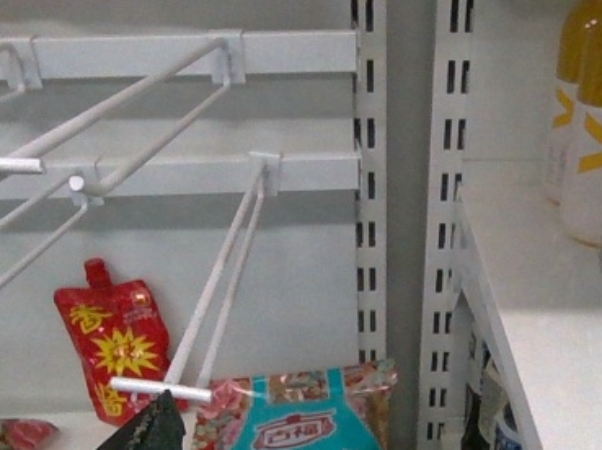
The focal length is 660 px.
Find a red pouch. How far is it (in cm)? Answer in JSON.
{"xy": [115, 323], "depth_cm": 61.0}
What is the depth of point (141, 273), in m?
0.60
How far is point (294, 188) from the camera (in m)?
0.54
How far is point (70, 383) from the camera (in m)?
0.66
